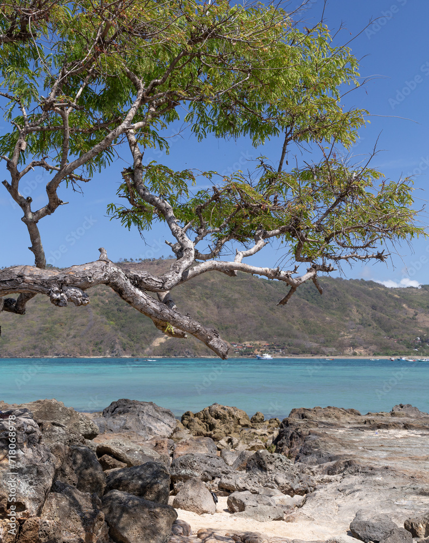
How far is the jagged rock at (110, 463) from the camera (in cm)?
594.5
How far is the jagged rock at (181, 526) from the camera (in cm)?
484.4
